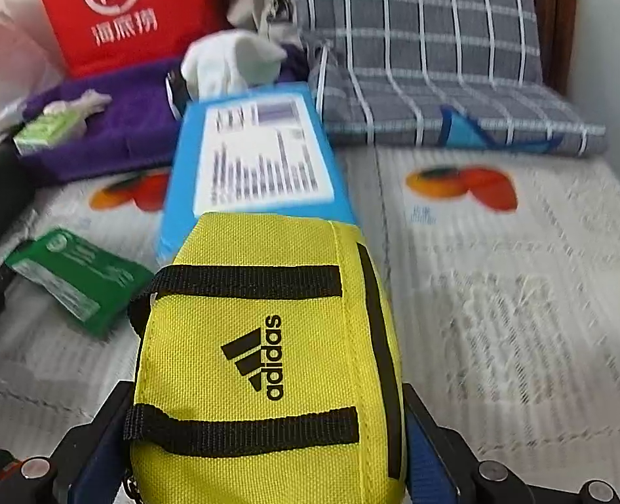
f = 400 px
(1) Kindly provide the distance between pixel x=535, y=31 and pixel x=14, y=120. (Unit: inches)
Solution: Approx. 27.0in.
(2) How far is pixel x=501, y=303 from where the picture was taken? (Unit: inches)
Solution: Approx. 7.9in.
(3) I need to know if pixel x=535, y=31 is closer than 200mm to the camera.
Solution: No.
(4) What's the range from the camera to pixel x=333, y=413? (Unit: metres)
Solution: Approx. 0.096m.
